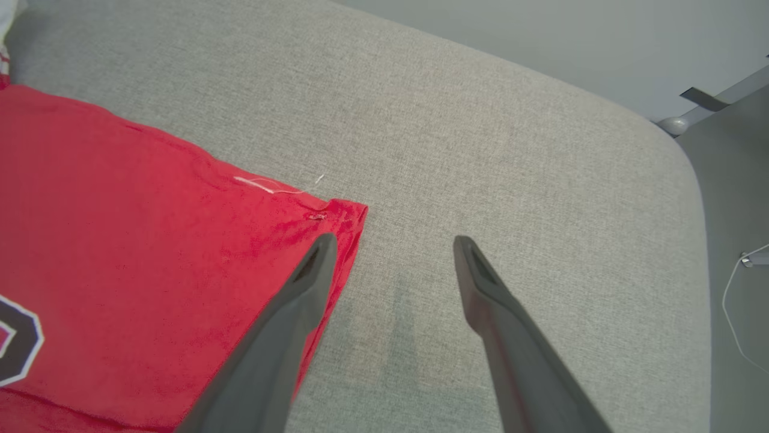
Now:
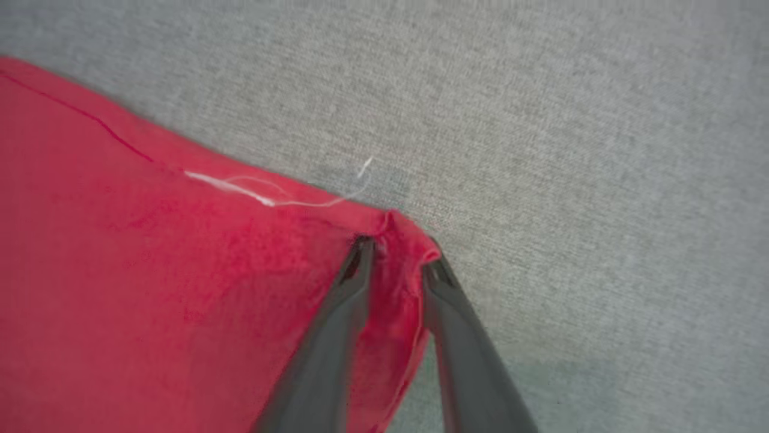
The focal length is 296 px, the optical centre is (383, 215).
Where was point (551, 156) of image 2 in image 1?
[410, 176]
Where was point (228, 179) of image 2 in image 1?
[251, 179]
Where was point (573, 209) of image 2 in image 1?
[423, 199]
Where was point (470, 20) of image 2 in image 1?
[369, 120]
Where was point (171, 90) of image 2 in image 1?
[228, 145]
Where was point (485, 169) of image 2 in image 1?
[379, 181]
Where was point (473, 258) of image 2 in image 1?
[377, 223]
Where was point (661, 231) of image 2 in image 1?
[469, 210]
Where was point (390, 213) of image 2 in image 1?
[334, 200]
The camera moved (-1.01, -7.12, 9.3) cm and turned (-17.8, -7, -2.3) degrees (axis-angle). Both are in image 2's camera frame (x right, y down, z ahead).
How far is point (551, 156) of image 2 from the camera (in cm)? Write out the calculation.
Same point in image 1: (410, 176)
Lens distortion: small
With the camera's turn undone = (410, 176) rotated by (17.8, 7, 2.3) degrees = (456, 75)
Shift in x = 456 - 551 = -95 px
Pixels from centre = 456 - 383 = 73 px
Depth = (focal length * move right - pixels from centre * move ahead) / shift = (296 * (-1.01) - 73 * 9.3) / (-95) = (-298.96 - 678.9) / (-95) = -977.86 / (-95) = 10.3 cm
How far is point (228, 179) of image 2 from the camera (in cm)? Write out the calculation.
Same point in image 1: (251, 179)
Lens distortion: small
With the camera's turn undone = (251, 179) rotated by (17.8, 7, 2.3) degrees = (286, 78)
Shift in y = 78 - 179 = -101 px
Pixels from centre = 78 - 215 = -137 px
Depth = (focal length * move down - pixels from centre * move ahead) / shift = (296 * (-7.12) - (-137) * 9.3) / (-101) = (-2107.52 - (-1274.1)) / (-101) = -833.42 / (-101) = 8.3 cm
